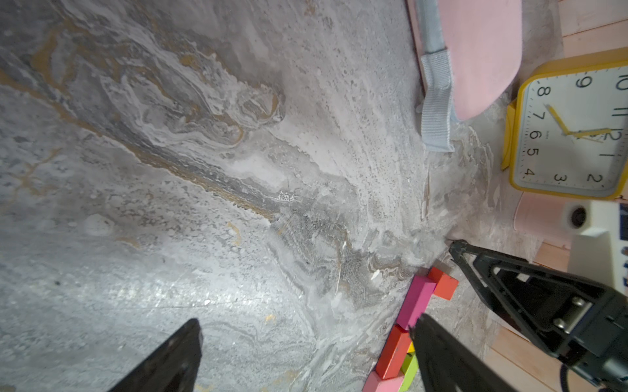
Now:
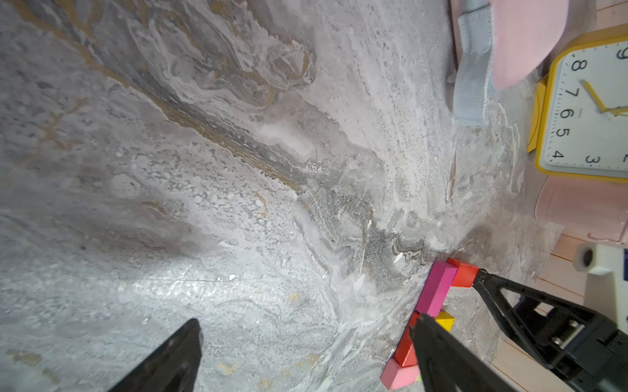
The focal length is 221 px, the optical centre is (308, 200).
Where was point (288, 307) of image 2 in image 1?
[264, 328]
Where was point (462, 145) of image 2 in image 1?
[435, 167]
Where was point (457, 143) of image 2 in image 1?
[429, 165]
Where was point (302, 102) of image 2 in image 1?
[272, 138]
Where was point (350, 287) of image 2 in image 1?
[327, 305]
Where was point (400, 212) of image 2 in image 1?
[375, 232]
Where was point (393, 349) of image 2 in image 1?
[375, 362]
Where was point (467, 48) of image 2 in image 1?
[430, 83]
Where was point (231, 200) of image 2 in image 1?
[204, 231]
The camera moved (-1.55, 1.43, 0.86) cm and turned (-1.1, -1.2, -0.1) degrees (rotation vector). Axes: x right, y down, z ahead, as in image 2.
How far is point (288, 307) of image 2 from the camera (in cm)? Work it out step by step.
In image 1: (264, 328)
Lens distortion: small, but non-square pixels can throw off triangulation
Depth ≈ 16.2 cm
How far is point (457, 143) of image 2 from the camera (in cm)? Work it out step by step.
In image 1: (429, 165)
Lens distortion: small
With the camera's turn undone = (429, 165) rotated by (1.1, 1.2, 0.1) degrees = (436, 160)
Disparity in x = 436 - 457 = -21 px
Pixels from centre = 436 - 308 = 128 px
Depth = (focal length · move right - pixels from centre · move ahead) / disparity = (221 · (-1.55) - 128 · 0.86) / (-21) = (-342.55 - 110.08) / (-21) = -452.63 / (-21) = 21.6 cm
